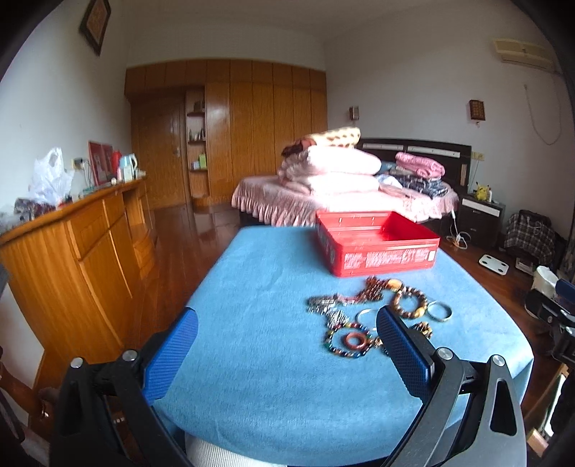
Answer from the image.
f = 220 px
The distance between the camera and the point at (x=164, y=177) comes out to 3.33 metres.
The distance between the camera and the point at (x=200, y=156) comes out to 3.17 metres.
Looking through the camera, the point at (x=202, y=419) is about 0.16 metres away.
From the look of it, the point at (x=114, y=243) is 0.85 metres from the camera.
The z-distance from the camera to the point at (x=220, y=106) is 2.88 metres.
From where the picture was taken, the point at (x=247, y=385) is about 0.20 metres away.
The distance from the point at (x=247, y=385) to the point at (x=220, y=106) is 3.70 metres.
